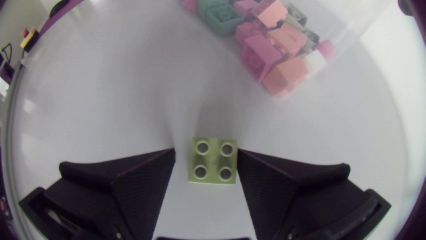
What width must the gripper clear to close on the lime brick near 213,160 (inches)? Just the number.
1.2
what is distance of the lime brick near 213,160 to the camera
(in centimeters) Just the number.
9.5
